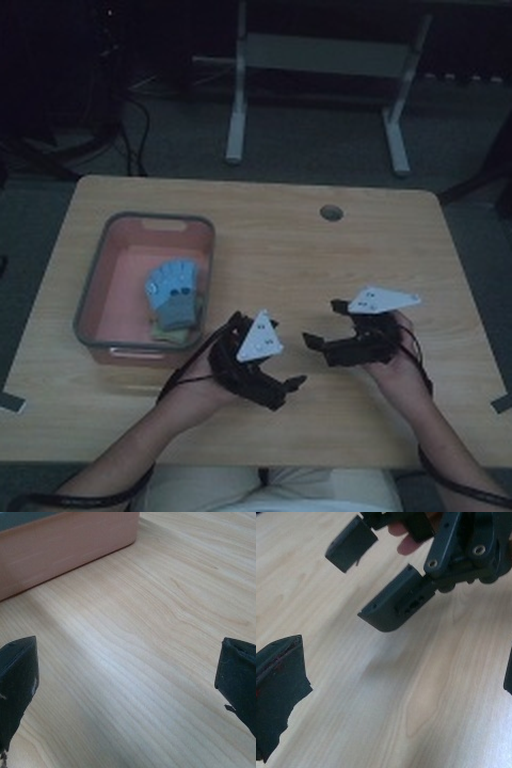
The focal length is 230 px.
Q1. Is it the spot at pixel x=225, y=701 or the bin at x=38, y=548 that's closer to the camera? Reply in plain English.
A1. It's the spot at pixel x=225, y=701.

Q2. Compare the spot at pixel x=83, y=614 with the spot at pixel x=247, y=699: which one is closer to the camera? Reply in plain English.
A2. The spot at pixel x=247, y=699, by the look of it.

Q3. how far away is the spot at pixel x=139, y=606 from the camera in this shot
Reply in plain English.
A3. Close to 24.6 cm.

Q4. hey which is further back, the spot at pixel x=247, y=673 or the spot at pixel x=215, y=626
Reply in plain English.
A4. It would be the spot at pixel x=215, y=626.

